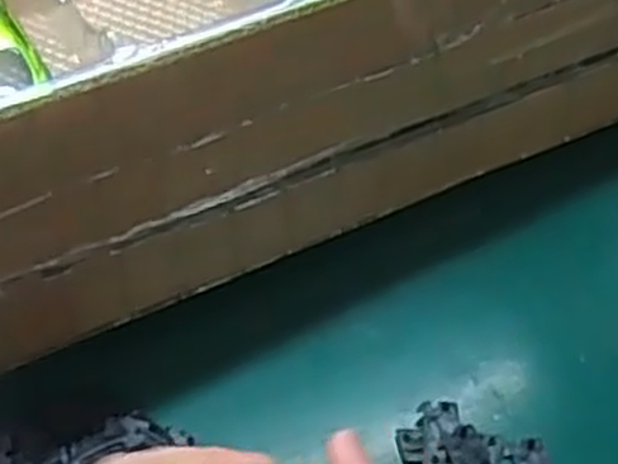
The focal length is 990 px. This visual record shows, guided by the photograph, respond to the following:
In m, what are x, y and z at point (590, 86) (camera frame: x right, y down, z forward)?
(0.154, -0.080, 0.548)

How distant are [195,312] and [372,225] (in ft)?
0.364

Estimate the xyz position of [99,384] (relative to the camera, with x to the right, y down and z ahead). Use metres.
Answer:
(-0.100, 0.073, 0.474)

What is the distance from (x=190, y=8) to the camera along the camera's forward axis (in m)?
0.488

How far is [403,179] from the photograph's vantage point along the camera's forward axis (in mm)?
523

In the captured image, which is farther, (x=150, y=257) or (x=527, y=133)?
(x=527, y=133)

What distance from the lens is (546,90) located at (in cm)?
53.3

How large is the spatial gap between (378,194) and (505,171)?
0.089 meters

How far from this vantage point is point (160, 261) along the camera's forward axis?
472 mm

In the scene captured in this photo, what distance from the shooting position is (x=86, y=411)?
1.535 feet

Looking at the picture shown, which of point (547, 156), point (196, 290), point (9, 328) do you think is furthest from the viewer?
point (547, 156)

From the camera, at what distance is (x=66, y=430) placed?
461 mm

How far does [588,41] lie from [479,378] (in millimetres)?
187

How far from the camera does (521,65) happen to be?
0.512m

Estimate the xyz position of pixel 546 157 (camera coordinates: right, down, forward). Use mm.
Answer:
(135, -42, 571)

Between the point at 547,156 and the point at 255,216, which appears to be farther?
the point at 547,156

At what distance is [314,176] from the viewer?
0.486 m

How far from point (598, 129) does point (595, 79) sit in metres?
0.038

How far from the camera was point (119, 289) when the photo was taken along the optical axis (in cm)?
46.8

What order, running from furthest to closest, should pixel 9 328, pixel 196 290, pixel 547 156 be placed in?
pixel 547 156
pixel 196 290
pixel 9 328

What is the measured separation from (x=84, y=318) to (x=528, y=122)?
26.0cm

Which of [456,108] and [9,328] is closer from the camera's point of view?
[9,328]
